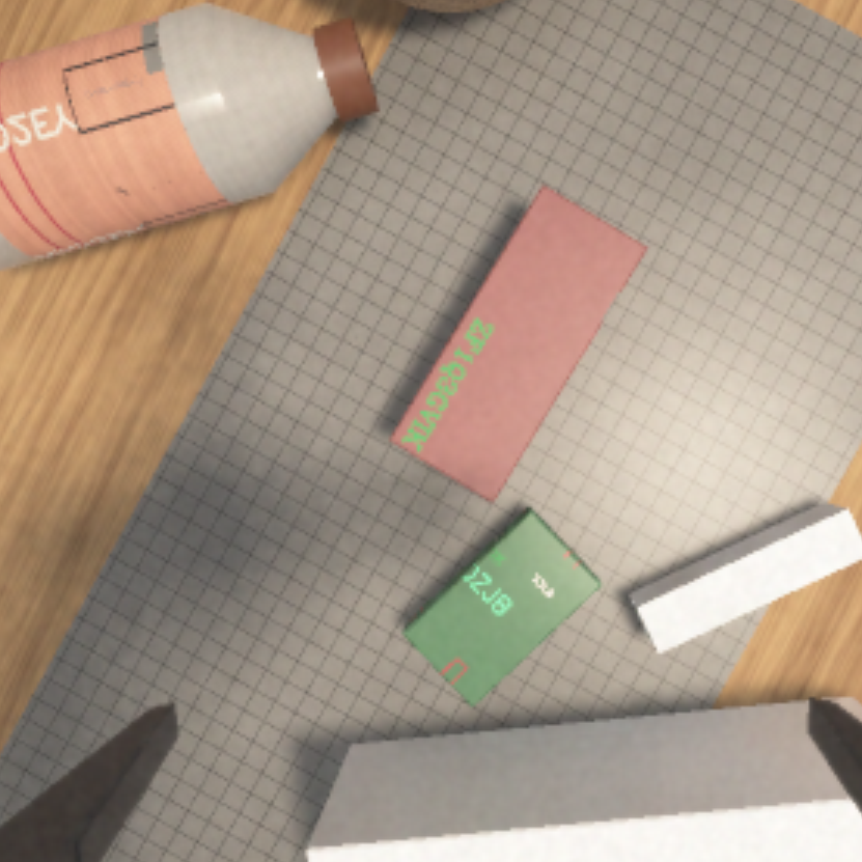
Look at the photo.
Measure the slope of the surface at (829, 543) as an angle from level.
0°
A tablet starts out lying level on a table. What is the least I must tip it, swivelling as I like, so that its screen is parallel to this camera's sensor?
5°
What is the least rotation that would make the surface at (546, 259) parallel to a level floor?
0°
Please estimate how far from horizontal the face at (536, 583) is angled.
0°
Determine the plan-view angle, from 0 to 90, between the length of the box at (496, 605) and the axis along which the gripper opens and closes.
43°
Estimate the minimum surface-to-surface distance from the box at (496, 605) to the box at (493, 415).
0.012 m
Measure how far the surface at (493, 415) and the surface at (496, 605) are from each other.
0.069 m
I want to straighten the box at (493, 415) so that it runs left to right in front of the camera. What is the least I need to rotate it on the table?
59°
